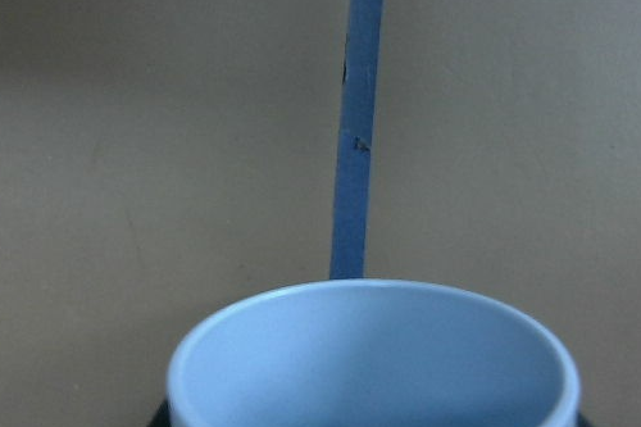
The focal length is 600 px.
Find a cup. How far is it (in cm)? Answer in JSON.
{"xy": [341, 381], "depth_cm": 14.4}
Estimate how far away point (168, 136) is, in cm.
17.0
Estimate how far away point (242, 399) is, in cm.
13.6
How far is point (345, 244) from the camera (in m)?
0.175
